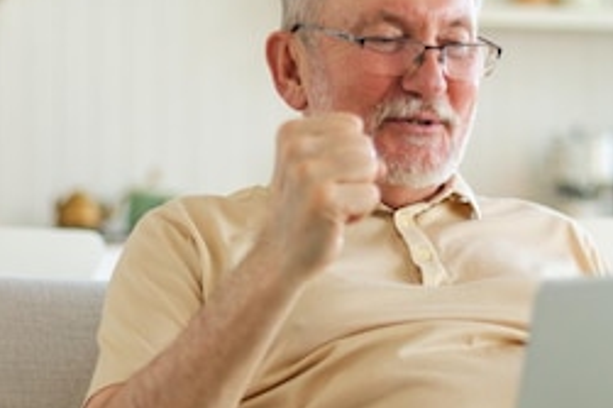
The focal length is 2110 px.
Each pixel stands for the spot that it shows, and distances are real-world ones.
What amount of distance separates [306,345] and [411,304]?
117mm

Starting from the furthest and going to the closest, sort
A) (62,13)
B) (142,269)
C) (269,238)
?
(62,13)
(142,269)
(269,238)

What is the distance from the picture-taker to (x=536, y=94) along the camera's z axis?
18.0ft

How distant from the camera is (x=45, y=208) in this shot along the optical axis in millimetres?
5235

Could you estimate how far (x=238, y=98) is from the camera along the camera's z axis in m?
5.33

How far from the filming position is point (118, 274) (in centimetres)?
198

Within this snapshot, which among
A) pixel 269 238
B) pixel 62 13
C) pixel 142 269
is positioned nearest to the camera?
pixel 269 238

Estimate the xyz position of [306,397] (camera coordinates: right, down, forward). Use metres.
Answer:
(0.00, 0.18, 1.94)

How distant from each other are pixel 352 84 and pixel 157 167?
10.4 ft

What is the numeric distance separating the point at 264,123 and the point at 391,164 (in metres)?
3.23

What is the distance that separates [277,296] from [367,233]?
1.52 ft

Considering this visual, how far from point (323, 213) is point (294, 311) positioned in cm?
39

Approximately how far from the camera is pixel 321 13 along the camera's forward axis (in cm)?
218

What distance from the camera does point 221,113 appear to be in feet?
17.5

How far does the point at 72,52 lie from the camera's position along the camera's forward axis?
17.3 feet

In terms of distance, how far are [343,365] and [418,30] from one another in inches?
15.0

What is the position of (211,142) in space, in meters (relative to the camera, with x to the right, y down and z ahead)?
(-0.24, -0.15, 5.31)

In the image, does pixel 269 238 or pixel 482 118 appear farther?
pixel 482 118

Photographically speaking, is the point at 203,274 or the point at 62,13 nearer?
the point at 203,274

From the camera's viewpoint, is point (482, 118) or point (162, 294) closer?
point (162, 294)

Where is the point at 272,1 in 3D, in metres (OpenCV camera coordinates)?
(-0.09, -0.51, 5.36)

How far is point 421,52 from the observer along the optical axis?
2.13 meters

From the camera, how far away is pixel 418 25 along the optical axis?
84.1 inches
